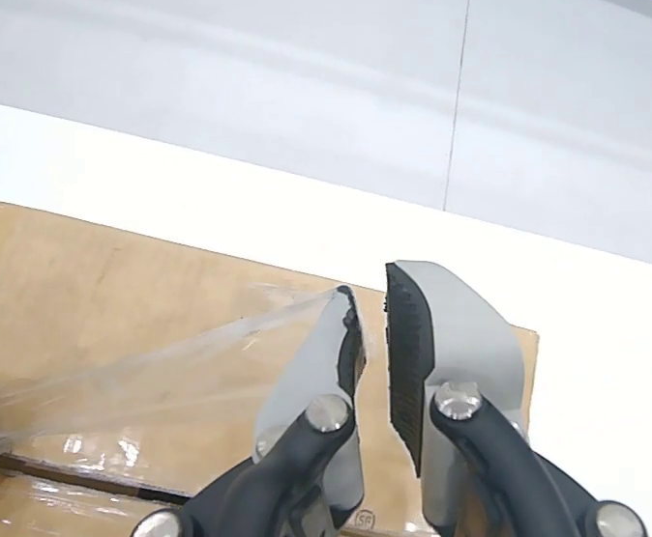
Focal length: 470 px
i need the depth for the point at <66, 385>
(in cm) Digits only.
24.2
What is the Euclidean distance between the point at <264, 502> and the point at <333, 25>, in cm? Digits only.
146.3
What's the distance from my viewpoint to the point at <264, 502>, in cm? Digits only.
7.4
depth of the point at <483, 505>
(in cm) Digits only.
7.5
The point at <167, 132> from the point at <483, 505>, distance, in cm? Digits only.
122.2
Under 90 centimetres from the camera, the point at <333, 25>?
Nope.
